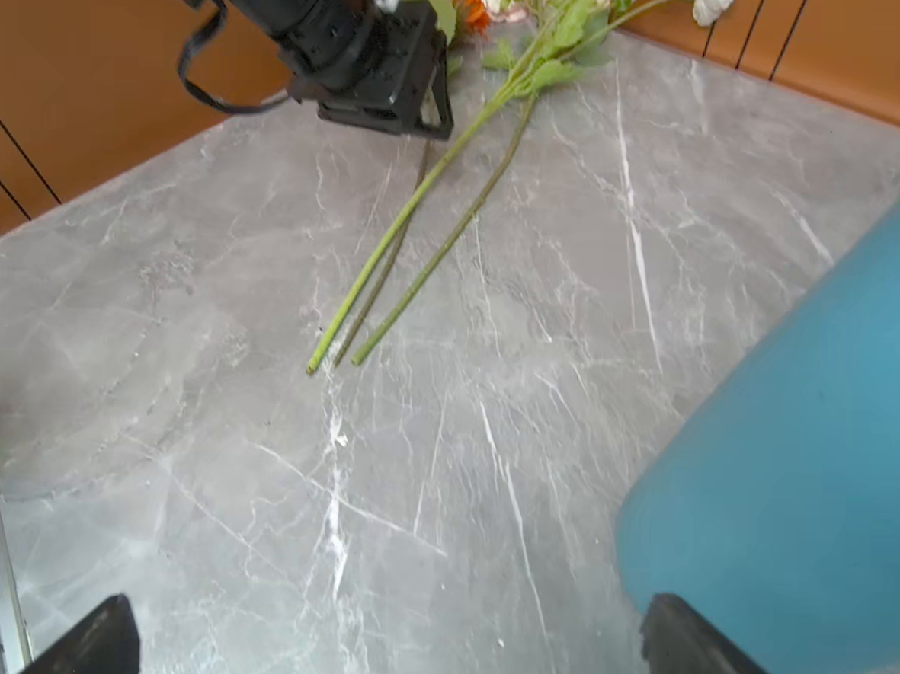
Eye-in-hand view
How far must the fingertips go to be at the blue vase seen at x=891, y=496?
4.5 inches

